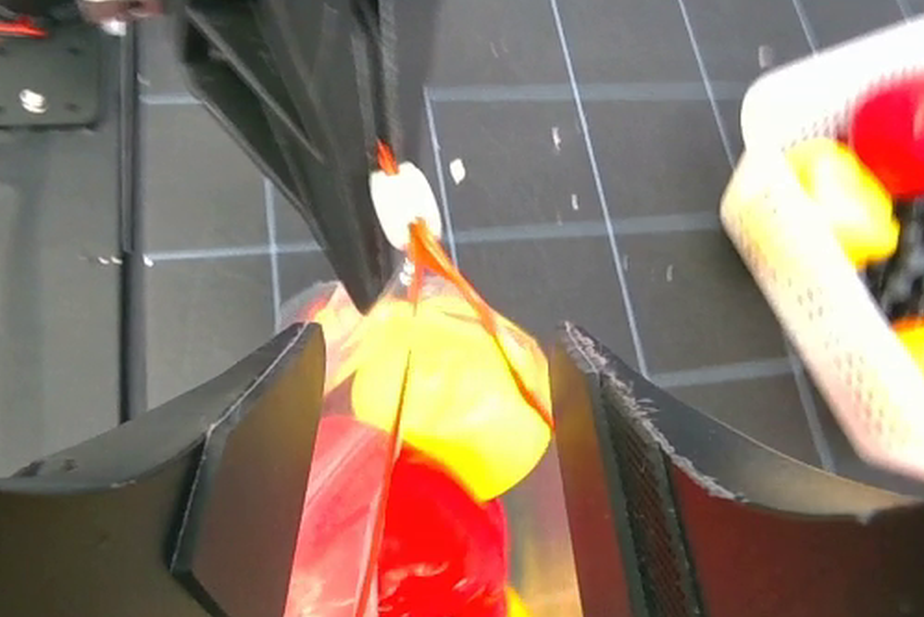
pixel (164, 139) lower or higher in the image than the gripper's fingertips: higher
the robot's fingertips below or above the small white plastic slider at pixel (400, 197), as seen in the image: below
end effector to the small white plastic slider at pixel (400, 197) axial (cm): 3
